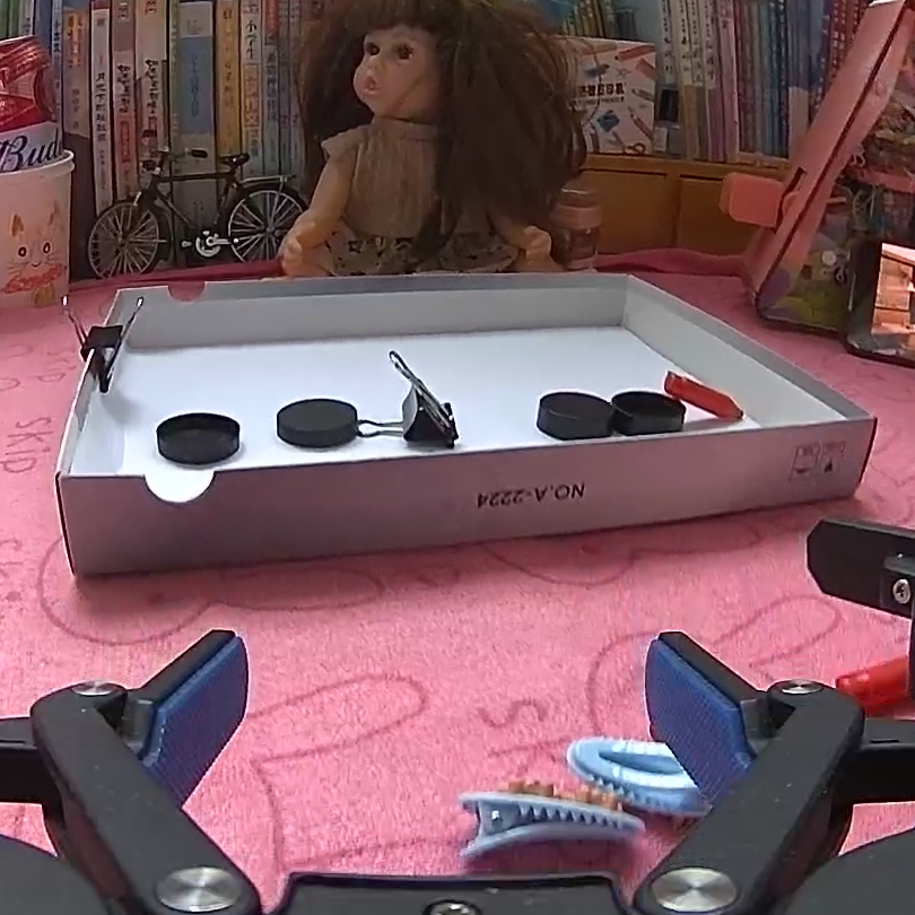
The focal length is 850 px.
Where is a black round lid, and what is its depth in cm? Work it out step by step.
Position in the image: (316, 420)
Edge pixels: (276, 424), (358, 424)
Span in pixels = 358 - 276 = 82 px
Physical span ~ 3.3 cm
Depth = focal length * physical span / span in pixels = 850 * 3.3 / 82 = 34.2 cm
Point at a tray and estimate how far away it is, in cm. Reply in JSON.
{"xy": [491, 343], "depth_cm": 46.7}
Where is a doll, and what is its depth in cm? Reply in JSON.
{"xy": [442, 124], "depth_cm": 52.7}
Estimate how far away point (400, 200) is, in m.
0.55
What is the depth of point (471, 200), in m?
0.54
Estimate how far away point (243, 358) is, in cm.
42.9
